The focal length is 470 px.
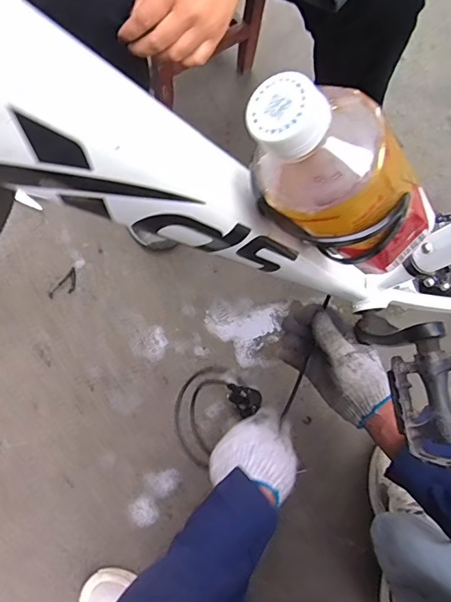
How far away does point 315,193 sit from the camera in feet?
0.716

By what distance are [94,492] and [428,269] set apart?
0.598 meters

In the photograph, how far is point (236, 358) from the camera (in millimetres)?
833

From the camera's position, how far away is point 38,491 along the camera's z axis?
73.8cm

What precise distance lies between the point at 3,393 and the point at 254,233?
0.669 meters

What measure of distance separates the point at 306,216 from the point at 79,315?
2.217 feet

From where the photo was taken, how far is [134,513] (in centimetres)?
73.5

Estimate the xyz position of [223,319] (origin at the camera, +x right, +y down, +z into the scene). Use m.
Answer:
(-0.003, 0.034, 0.851)

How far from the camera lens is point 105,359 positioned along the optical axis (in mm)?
811

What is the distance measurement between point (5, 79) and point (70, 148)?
0.094 ft

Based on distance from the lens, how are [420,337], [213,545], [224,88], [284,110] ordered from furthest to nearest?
[224,88] → [213,545] → [420,337] → [284,110]

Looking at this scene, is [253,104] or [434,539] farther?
[434,539]

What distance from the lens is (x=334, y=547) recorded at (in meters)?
0.722

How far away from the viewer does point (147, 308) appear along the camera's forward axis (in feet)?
2.796

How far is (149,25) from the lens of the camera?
456mm

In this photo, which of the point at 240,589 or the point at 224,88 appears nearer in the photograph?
the point at 240,589

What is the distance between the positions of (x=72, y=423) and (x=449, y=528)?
566 millimetres

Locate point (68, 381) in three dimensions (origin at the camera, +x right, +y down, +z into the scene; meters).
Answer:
(-0.268, 0.137, 0.799)

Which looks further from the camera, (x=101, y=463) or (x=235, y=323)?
(x=235, y=323)

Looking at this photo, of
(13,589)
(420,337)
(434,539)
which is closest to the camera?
(420,337)

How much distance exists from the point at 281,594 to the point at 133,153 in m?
0.726

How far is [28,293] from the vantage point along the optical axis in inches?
33.42

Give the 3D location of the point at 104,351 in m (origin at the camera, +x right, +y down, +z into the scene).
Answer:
(-0.210, 0.087, 0.816)
